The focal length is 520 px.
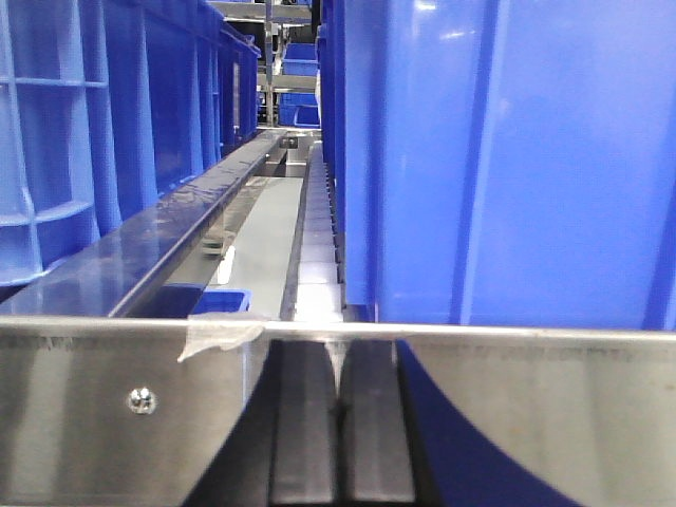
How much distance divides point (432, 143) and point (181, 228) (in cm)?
16.3

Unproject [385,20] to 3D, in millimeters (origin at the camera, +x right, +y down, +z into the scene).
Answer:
(16, -72, 175)

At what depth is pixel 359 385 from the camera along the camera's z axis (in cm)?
9.3

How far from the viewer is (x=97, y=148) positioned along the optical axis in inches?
10.45

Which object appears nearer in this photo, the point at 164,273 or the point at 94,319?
the point at 94,319

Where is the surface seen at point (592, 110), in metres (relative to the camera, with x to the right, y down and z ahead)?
(0.084, -0.042, 0.175)

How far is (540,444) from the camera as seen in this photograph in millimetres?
184

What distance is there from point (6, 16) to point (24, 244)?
0.307 feet

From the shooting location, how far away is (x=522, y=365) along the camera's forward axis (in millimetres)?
184

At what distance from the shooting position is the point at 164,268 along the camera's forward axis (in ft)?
0.81

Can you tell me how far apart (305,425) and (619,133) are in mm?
151

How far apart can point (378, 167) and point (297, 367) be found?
0.12 metres

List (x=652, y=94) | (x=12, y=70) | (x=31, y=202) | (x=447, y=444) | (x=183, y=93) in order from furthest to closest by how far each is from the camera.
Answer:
(x=183, y=93), (x=31, y=202), (x=12, y=70), (x=652, y=94), (x=447, y=444)

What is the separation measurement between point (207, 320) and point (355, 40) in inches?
4.60

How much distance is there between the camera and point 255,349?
18.0cm

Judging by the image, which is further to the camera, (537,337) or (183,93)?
(183,93)

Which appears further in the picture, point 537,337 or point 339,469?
point 537,337

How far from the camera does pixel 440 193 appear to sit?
18.7cm

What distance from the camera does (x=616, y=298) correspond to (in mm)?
197

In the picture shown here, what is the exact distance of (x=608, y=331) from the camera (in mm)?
184

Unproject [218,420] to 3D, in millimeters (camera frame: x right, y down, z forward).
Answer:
(-40, 62, 177)

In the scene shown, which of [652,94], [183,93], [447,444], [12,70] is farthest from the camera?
[183,93]

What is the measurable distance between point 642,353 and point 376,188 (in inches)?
4.31
